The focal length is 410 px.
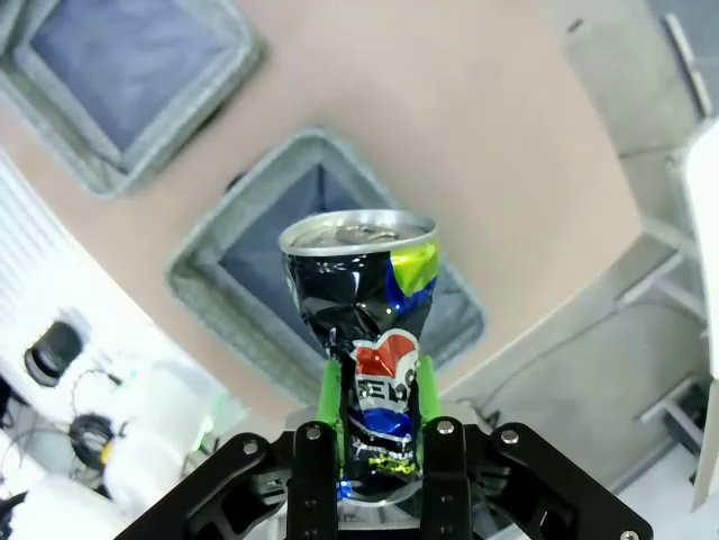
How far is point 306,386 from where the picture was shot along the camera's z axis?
0.501 m

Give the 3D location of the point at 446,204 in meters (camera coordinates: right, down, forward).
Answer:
(0.100, -0.083, 0.450)

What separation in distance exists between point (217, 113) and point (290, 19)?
0.123 meters

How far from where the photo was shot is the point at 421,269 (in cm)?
11.3

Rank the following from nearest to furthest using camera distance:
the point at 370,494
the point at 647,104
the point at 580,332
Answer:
the point at 370,494 < the point at 647,104 < the point at 580,332

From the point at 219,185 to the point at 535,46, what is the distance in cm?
38.9

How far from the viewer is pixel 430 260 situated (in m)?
0.115

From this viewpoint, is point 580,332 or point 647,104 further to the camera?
point 580,332

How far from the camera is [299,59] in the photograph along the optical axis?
1.241ft

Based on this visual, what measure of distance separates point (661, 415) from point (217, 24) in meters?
2.821

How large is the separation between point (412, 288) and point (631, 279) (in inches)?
73.99

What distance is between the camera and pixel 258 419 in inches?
20.66

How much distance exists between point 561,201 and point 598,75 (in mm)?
1226

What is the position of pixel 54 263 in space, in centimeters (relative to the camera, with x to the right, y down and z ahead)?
(-50.2, -2.4, 55.8)

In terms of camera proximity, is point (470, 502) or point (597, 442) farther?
point (597, 442)

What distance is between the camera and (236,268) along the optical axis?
44.1cm

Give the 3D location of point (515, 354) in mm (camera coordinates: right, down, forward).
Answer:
(658, 318, 1619)

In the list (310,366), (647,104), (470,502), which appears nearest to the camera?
(470,502)

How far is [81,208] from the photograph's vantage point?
0.402 meters

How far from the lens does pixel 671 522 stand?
1282 millimetres

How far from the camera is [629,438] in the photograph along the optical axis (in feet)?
6.505

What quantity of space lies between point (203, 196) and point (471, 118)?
0.301 m
